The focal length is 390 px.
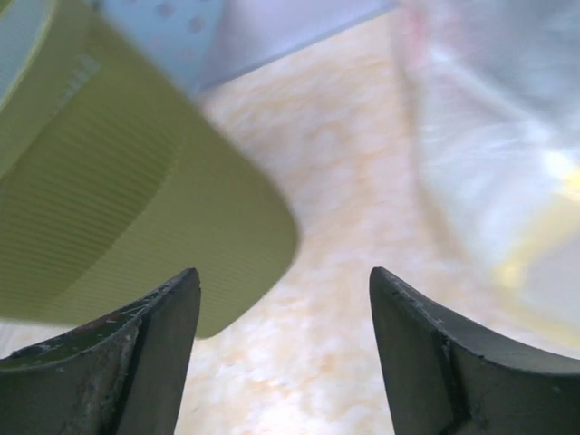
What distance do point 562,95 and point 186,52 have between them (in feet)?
1.567

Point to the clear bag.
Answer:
(536, 181)

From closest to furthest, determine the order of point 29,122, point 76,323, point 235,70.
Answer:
point 29,122 < point 76,323 < point 235,70

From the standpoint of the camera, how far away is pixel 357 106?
469mm

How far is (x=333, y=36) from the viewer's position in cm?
54.2

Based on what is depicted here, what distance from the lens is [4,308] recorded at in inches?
10.59

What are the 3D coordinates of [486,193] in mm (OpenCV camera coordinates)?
(114, -14, 225)

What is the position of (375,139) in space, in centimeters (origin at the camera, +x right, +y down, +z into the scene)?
(9.6, -8.8, 43.7)

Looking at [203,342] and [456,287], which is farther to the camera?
[203,342]

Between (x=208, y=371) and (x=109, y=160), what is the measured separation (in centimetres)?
28.5

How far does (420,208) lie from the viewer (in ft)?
1.241

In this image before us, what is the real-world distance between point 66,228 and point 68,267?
3.8cm

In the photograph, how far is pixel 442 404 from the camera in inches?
3.00

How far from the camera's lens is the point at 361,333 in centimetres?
36.0

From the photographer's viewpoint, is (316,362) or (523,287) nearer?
(523,287)

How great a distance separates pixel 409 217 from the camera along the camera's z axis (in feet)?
1.249

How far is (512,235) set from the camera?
7.99 inches

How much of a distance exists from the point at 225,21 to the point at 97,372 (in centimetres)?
57.7
